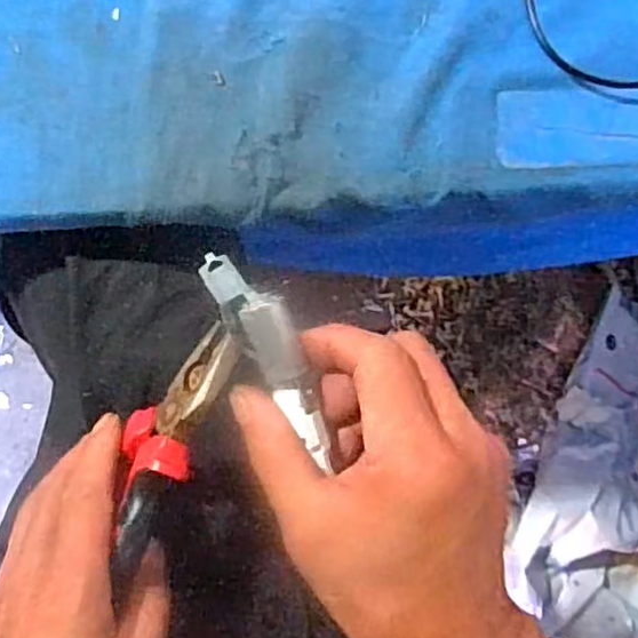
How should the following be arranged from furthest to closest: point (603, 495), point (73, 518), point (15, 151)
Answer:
point (603, 495) → point (15, 151) → point (73, 518)

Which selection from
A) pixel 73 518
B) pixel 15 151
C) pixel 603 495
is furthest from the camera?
pixel 603 495

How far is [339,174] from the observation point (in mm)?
381

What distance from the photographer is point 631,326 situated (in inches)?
38.73

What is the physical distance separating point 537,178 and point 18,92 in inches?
10.88

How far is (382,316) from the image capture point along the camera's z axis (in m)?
1.025

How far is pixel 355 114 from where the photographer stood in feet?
1.257

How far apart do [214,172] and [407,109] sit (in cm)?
10.6

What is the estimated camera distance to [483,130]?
0.392 meters

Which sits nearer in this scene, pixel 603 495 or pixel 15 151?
pixel 15 151

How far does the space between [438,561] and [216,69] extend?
25.5 centimetres

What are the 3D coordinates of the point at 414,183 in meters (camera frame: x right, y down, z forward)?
(0.047, -0.071, 0.385)

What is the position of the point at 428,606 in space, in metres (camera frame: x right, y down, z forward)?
(0.035, 0.099, 0.283)

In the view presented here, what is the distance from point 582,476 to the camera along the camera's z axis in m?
0.937

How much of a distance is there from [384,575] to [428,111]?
227mm

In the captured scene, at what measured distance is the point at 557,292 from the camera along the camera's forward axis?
1.005m

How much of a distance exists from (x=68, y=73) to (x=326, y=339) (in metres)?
0.204

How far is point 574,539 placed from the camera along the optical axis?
937 mm

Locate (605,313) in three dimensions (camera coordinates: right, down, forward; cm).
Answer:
(34.0, -1.4, 97.7)

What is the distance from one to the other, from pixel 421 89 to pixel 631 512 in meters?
0.734

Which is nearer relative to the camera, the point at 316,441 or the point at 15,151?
the point at 316,441

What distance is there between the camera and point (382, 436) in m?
0.279

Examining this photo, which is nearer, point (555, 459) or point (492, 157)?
point (492, 157)
